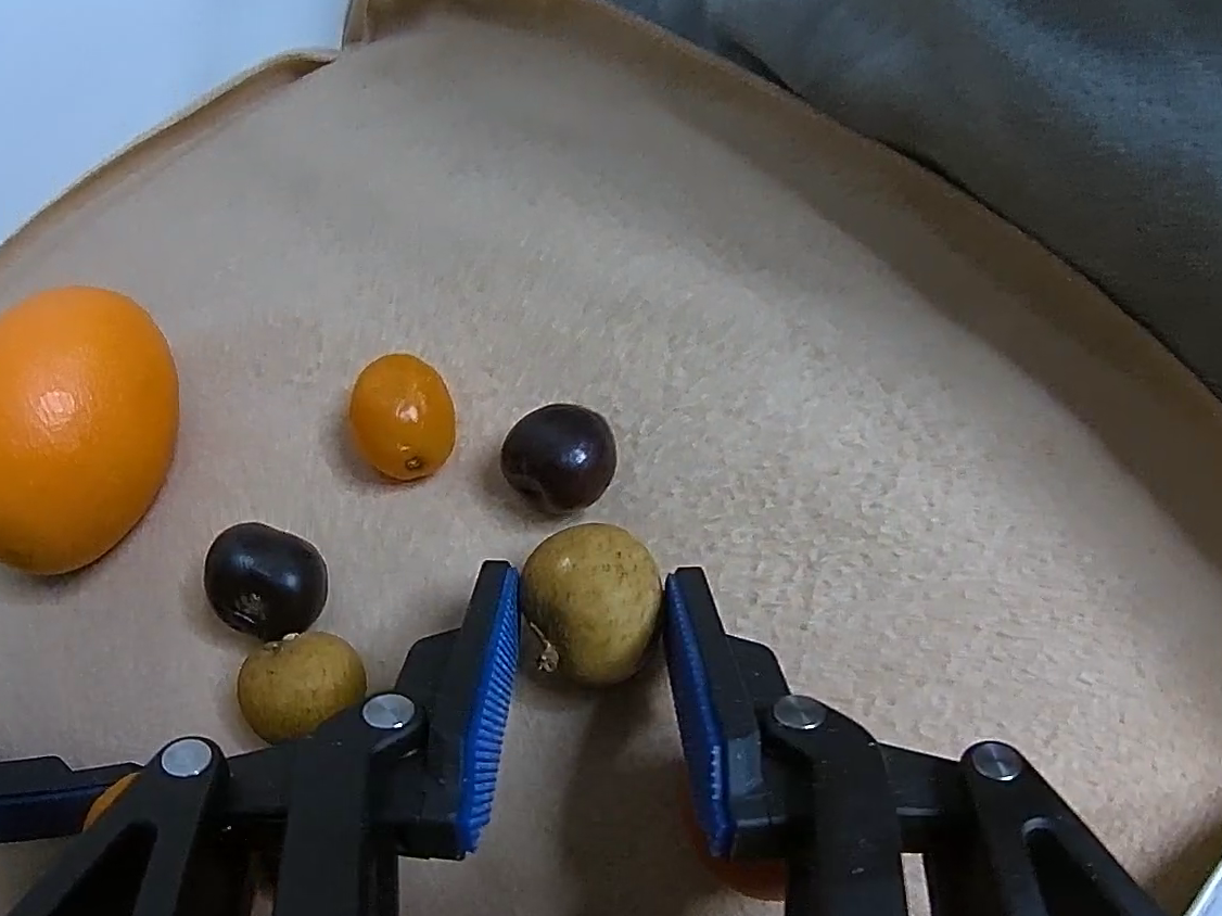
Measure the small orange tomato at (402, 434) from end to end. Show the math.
Real size ≈ 2.8 cm
Endpoints: (402, 354), (402, 481)
Apparent size = 481 − 354 = 127 px
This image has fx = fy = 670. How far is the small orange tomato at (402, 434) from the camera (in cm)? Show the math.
Distance = focal length × real size / apparent size = 670 × 2.8 / 127 = 14.8 cm
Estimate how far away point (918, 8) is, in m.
0.13
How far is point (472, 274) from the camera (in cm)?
17.8
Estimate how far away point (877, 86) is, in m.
0.16
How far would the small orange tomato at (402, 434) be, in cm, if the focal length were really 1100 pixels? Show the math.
Distance = focal length × real size / apparent size = 1100 × 2.8 / 127 = 24.3 cm
